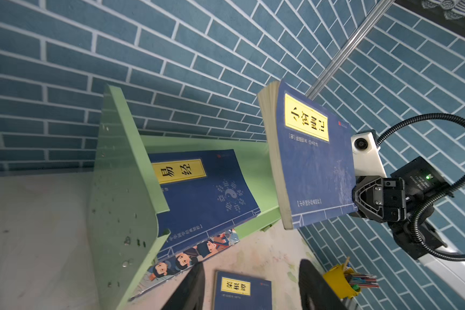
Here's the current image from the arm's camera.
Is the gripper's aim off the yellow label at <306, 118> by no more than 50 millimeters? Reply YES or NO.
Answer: NO
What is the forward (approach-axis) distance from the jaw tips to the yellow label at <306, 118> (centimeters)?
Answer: 13.4 centimeters
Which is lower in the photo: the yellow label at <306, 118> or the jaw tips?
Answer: the jaw tips
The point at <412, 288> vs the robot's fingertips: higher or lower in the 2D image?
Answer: lower
